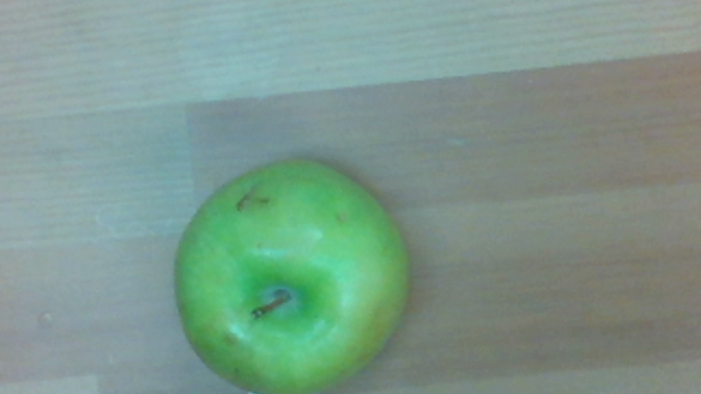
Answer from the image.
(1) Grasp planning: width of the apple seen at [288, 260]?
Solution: 6.7 centimetres
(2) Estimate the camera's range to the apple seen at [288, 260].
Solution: 36.0 centimetres
